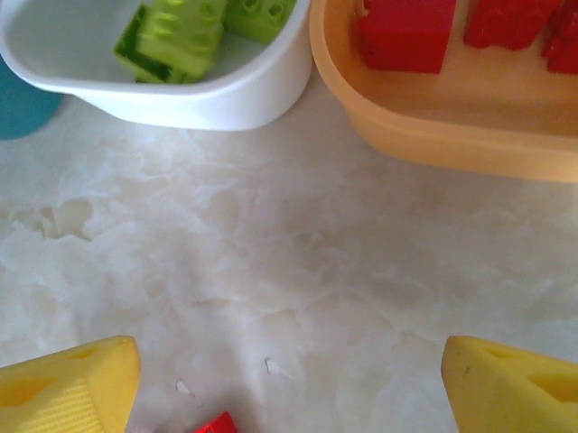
Horizontally, is the gripper to the left or right of the lime green brick at [181, 32] in the frame?
right
Can you say whether moving the gripper left would take it away from the red lego at [404, 35]? Reply YES or NO.
YES
Should the gripper go down or up in the frame to widen its gap from the lime green brick at [181, 32]?
down
Gripper should avoid the red lego at [404, 35]. Up or down in the image?
down
